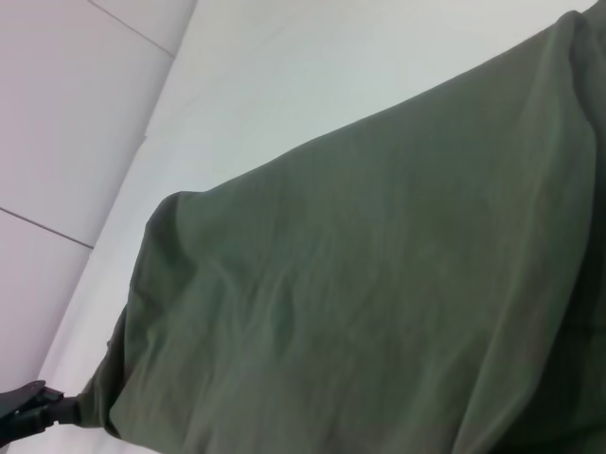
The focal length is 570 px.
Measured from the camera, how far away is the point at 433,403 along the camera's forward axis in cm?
25.2

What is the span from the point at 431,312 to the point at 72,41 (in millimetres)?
886

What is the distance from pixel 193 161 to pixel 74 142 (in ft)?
1.171

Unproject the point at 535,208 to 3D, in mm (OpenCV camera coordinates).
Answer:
(98, -9, 249)

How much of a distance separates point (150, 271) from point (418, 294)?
282 mm

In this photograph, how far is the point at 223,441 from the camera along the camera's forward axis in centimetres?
36.2

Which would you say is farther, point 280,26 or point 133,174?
point 133,174

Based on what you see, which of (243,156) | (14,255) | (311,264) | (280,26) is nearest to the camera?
(311,264)

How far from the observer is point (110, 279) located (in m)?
0.758

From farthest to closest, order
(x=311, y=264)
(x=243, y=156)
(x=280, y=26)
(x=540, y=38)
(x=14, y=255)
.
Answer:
(x=14, y=255) > (x=280, y=26) > (x=243, y=156) > (x=311, y=264) > (x=540, y=38)

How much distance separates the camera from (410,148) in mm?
337

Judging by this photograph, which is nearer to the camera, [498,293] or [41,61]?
[498,293]

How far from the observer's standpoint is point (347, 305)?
0.323 metres

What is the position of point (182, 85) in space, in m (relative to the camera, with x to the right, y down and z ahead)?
(-0.199, -0.228, 0.911)

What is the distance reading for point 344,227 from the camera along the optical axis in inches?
14.14

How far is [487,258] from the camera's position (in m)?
0.265

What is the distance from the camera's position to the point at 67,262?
91.6 centimetres

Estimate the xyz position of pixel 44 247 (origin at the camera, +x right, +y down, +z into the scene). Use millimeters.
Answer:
(-409, 28, 899)

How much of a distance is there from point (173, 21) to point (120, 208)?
0.398 metres

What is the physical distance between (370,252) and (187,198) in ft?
0.756

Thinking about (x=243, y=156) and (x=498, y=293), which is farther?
(x=243, y=156)

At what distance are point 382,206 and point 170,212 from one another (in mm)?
238

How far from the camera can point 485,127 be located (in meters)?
0.300
